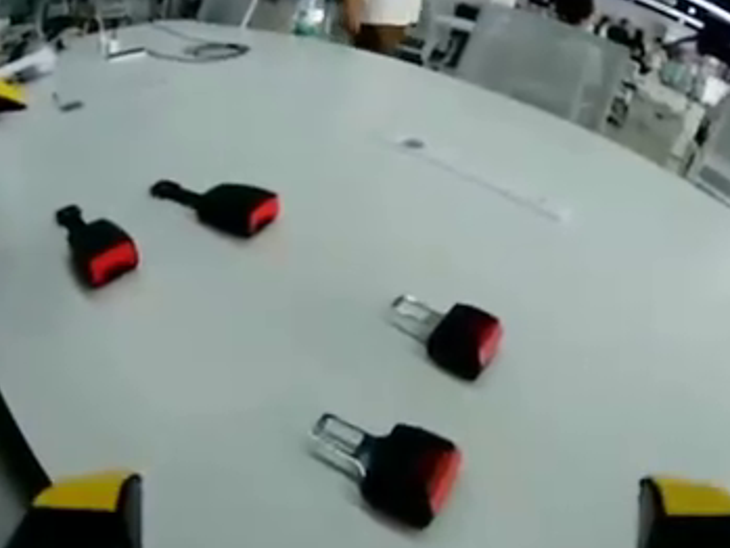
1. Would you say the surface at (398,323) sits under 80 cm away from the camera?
yep
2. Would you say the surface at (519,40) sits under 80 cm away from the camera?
nope
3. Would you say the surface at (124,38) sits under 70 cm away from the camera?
nope
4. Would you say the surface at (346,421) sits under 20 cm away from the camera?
nope
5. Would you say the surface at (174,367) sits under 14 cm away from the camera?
nope
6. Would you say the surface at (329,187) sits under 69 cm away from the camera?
yep
